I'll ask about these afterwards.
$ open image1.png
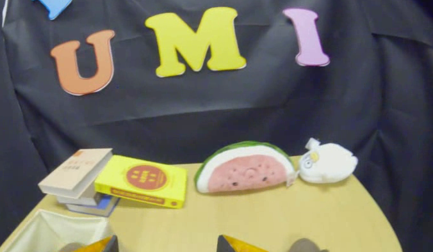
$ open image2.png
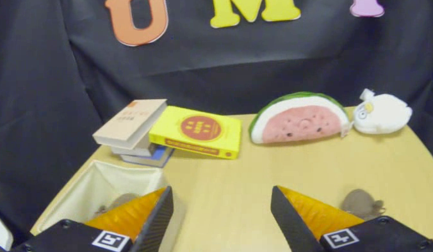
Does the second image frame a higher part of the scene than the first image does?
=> No
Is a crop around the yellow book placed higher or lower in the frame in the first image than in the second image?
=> Lower
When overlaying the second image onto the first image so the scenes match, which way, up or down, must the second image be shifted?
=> Down
